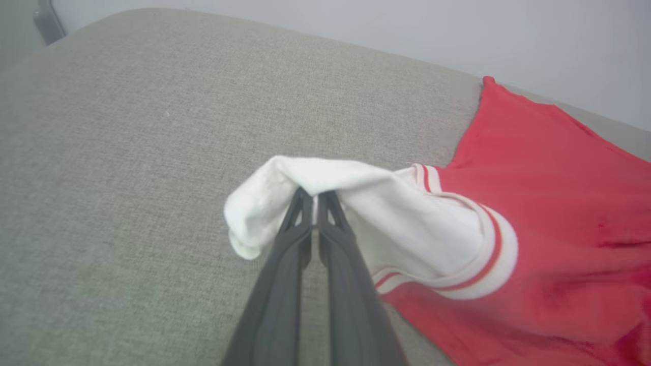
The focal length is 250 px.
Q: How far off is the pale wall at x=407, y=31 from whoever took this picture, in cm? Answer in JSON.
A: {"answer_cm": 50.3}
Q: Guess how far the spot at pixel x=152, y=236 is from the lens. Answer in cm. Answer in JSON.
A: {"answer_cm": 14.0}
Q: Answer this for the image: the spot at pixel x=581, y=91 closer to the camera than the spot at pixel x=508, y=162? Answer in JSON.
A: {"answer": false}
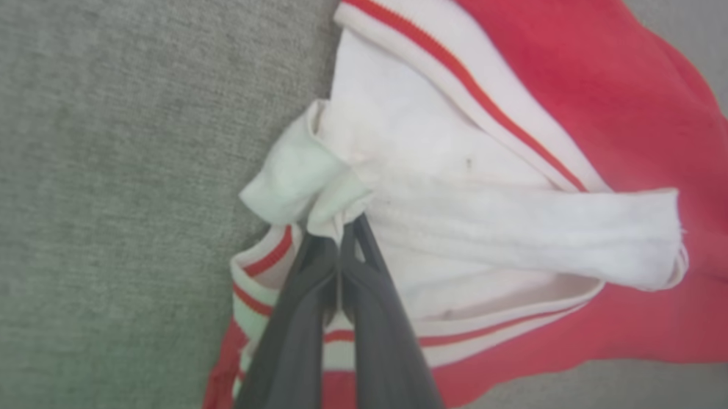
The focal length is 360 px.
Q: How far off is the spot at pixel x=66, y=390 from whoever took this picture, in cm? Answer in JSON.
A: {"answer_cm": 8.3}
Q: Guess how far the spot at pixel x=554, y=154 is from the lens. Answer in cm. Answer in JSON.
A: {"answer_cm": 12.9}
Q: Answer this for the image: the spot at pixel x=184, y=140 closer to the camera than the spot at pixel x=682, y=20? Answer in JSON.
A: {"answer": true}
